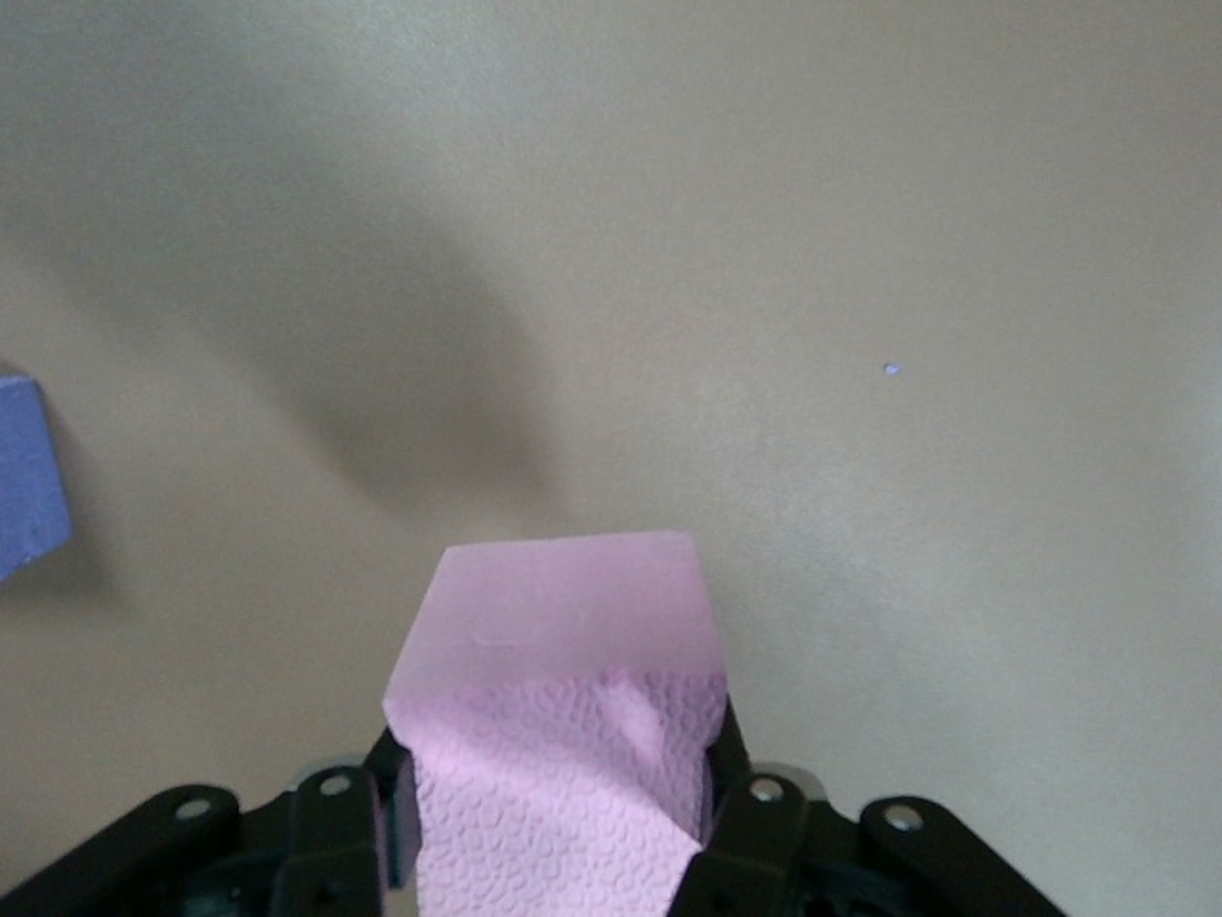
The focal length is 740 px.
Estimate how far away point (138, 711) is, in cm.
29.7
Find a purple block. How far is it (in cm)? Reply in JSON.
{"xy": [35, 526], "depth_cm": 25.5}
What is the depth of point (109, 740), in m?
0.299
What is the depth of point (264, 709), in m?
0.301
